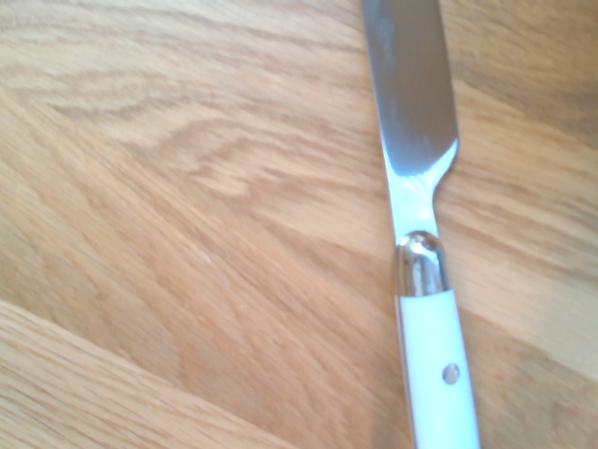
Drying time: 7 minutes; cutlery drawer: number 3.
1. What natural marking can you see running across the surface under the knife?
Grain
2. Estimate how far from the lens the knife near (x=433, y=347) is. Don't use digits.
One hundred thirteen millimetres.
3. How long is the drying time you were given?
The drying time is 7 minutes.
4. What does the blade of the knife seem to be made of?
Shiny metal
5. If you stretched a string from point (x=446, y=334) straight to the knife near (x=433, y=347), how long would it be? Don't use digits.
Four millimetres.
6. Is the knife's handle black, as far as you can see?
White
